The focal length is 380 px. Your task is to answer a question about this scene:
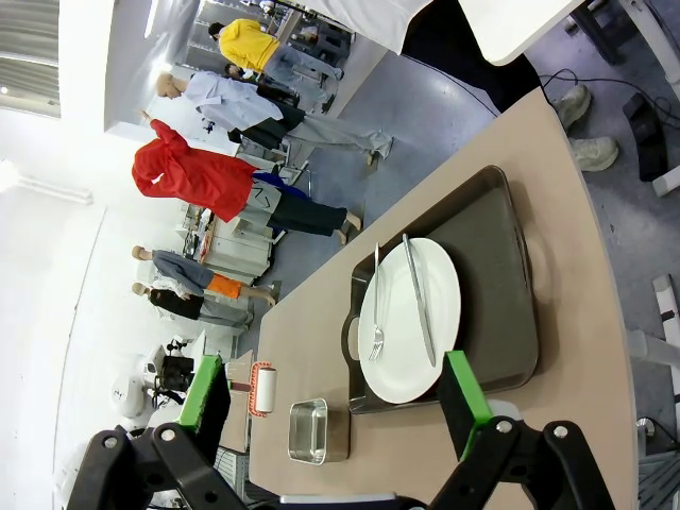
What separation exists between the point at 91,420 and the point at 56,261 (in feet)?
7.09

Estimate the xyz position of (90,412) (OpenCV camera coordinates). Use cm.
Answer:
(-313.4, 189.1, 384.5)

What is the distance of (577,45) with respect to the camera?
1240 millimetres

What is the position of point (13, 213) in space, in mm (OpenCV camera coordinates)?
(-4646, -692, 3997)

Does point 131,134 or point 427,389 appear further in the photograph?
point 131,134

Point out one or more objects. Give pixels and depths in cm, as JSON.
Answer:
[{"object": "table", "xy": [574, 320], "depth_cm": 34.9}]

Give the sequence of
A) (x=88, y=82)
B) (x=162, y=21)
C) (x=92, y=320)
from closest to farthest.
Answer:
(x=88, y=82), (x=162, y=21), (x=92, y=320)

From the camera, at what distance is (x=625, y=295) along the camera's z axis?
0.96m

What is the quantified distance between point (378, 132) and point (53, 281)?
14.908 ft

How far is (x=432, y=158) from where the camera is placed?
6.817 ft

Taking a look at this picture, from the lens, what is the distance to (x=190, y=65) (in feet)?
16.99

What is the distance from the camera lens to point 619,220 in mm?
1020

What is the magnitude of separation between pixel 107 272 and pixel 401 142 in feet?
14.34

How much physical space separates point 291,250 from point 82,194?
3.29 metres

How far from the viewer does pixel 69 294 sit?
4.23 meters

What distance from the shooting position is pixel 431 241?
564 mm

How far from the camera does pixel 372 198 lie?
262.4cm

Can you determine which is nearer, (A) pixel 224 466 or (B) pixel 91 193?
(A) pixel 224 466
